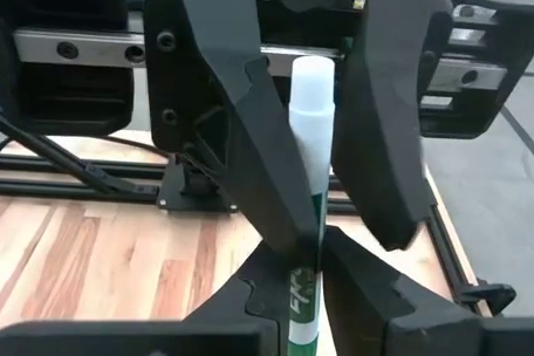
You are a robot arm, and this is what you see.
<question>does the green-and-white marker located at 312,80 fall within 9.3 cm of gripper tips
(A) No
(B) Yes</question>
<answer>B</answer>
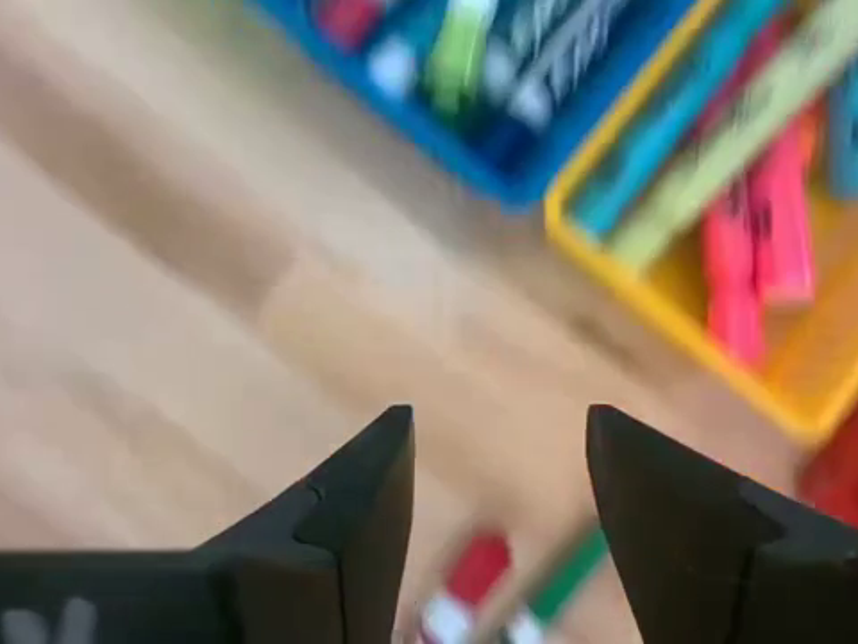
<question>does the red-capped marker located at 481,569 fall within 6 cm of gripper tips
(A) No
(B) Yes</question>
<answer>A</answer>
